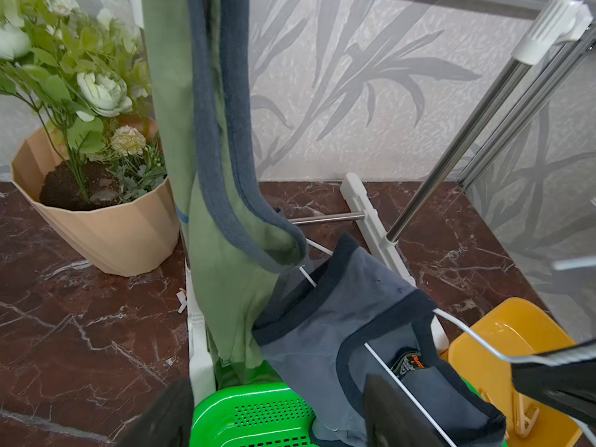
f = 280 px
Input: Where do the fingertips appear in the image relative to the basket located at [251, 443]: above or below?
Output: above
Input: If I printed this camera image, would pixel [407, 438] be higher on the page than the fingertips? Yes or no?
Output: no
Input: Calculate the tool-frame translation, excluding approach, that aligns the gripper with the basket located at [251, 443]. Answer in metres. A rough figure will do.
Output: left by 0.03 m, then down by 0.30 m
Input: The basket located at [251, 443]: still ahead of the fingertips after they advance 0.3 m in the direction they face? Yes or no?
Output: no
